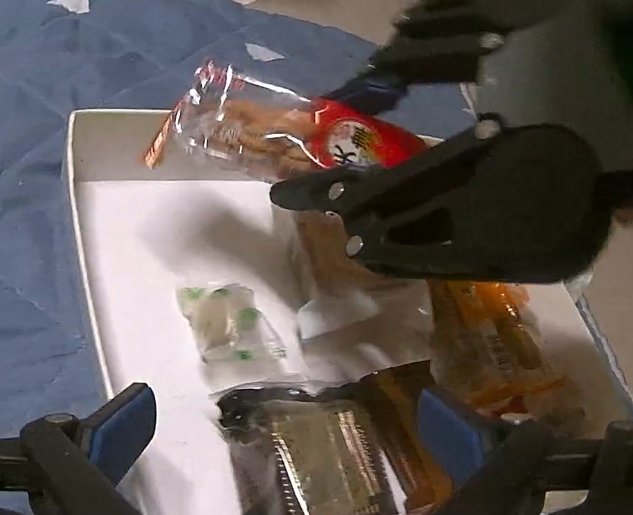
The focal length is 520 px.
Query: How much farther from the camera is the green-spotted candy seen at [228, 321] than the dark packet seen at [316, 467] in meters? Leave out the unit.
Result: 0.036
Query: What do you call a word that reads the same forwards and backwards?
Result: A palindrome
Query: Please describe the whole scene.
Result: An open white box sits on a blue quilted cloth with several wrapped snacks inside. A black gripper reaches in from the right with a packet at its jaws, above the box. Two more dark fingers with blue pads show at the bottom edge of the view.
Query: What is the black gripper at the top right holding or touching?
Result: A clear and red snack packet
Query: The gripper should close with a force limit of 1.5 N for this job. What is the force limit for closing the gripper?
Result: The force limit is 1.5 N.
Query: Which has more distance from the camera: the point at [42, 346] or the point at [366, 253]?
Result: point at [42, 346]
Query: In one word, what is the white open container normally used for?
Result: Storage
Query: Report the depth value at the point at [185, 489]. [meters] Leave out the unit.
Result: 0.204
